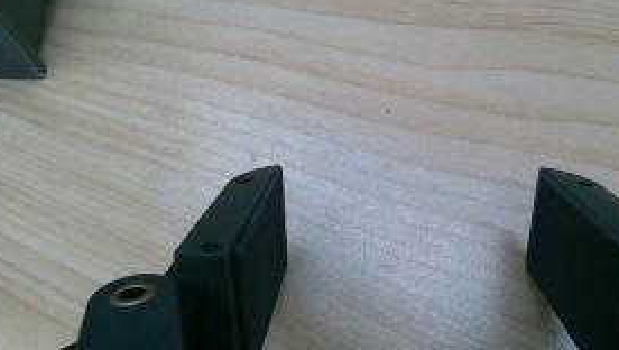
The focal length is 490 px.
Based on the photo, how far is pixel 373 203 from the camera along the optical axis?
0.374 feet

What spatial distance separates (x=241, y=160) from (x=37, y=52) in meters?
0.066

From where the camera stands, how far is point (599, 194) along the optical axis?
2.99 inches

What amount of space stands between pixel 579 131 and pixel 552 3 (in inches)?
1.89

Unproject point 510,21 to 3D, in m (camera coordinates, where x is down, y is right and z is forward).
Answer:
(-0.046, 0.060, 0.139)

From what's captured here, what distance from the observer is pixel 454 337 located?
0.316 ft

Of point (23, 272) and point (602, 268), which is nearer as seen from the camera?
point (602, 268)

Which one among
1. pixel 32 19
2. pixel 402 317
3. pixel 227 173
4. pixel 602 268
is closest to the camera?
pixel 602 268

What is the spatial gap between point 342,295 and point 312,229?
0.017m

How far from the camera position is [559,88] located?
0.411ft

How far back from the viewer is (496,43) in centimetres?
13.6

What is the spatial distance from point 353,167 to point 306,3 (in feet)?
0.199

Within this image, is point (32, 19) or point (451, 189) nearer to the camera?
point (451, 189)

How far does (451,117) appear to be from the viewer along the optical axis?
0.124 meters

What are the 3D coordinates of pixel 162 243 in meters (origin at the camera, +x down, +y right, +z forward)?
(0.016, -0.033, 0.115)

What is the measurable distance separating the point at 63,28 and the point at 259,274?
118mm

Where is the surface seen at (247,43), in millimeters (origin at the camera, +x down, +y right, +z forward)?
(-38, -17, 145)

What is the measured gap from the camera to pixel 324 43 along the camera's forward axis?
14.2 centimetres

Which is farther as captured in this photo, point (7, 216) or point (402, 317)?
point (7, 216)

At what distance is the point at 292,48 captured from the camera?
14.2 cm

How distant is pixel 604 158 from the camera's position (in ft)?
0.371

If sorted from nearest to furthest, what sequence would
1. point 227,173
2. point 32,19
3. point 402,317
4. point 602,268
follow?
point 602,268
point 402,317
point 227,173
point 32,19
